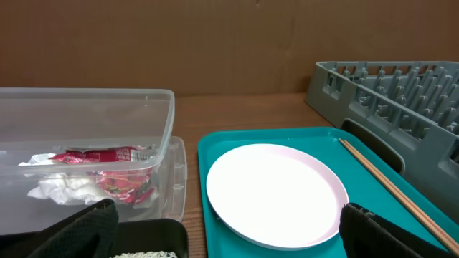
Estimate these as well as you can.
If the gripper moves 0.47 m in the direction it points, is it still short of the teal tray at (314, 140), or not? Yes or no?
no
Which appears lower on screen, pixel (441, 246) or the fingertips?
In the image, pixel (441, 246) appears lower than the fingertips.
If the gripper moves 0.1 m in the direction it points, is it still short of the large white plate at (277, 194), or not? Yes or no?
yes
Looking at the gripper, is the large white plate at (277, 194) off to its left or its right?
Looks like right.
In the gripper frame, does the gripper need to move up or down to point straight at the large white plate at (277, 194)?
The gripper should go down.
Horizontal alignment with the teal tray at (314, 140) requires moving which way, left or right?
Should be right.
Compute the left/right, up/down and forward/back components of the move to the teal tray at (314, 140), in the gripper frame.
It's 0.163 m right, 0.145 m down and 0.328 m forward in the gripper's frame.
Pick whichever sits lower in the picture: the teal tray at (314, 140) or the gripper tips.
In the picture, the gripper tips appear lower than the teal tray at (314, 140).
